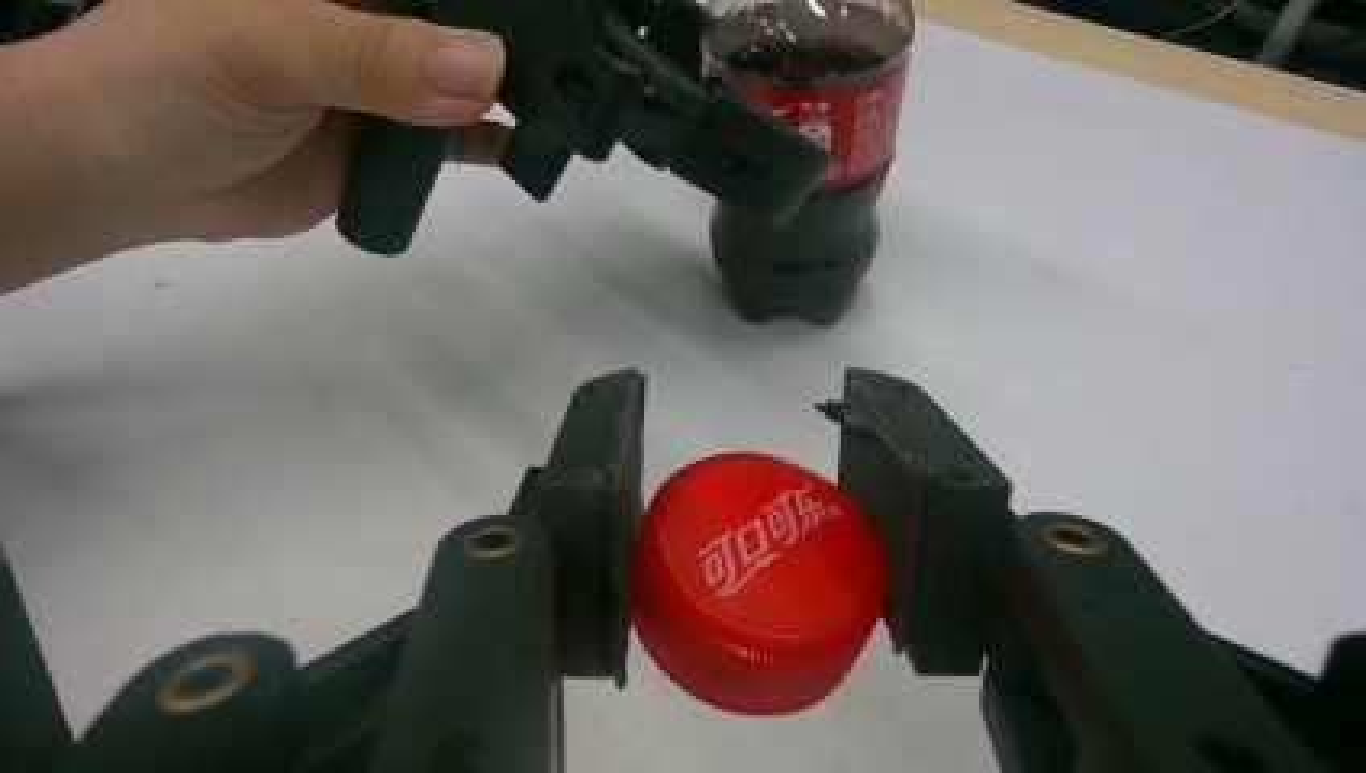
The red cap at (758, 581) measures 2.8 cm across.
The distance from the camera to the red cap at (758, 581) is 7.8 cm.
